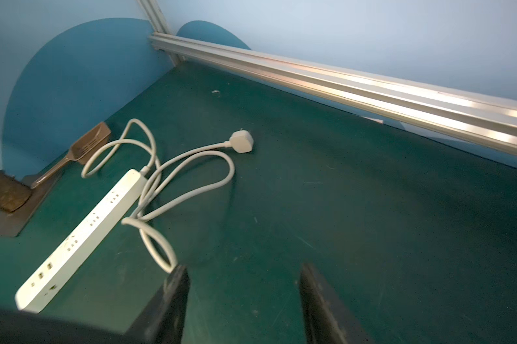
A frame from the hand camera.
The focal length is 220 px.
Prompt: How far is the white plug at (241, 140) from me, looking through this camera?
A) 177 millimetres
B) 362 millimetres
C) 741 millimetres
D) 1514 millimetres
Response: B

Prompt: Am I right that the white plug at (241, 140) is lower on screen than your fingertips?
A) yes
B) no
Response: B

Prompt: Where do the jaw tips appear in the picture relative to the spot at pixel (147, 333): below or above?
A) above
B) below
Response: A

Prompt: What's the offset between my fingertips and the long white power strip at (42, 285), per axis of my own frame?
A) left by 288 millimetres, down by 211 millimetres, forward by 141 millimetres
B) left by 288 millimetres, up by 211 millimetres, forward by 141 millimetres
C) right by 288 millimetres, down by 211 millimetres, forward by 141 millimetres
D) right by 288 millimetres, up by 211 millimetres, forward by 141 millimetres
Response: A

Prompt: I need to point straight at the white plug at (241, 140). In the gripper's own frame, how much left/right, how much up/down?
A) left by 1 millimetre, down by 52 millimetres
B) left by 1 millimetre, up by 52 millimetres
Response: A

